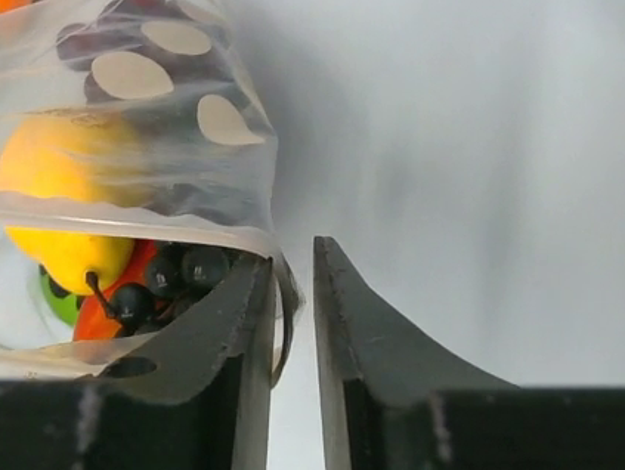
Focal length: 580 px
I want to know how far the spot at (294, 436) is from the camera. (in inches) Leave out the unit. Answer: 12.9
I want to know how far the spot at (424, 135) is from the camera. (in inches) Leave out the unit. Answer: 12.9
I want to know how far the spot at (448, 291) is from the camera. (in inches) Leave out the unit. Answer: 12.0
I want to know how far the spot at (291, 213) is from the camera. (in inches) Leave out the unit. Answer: 14.0
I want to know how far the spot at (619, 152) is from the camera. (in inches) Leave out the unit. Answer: 11.2
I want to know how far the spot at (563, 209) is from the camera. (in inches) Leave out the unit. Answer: 11.4
